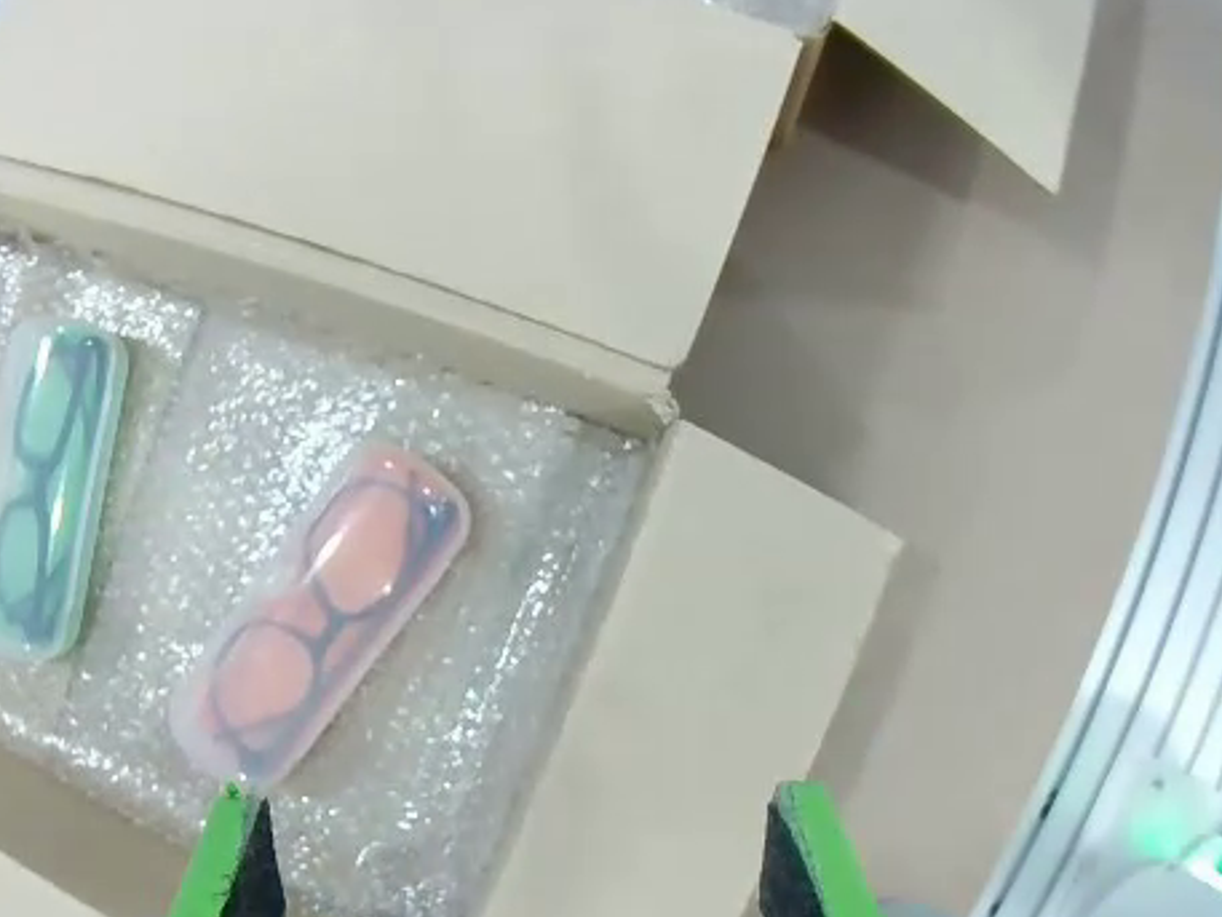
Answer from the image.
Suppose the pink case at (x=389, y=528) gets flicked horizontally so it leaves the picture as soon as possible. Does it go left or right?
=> left
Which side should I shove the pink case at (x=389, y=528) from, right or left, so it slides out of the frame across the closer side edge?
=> right
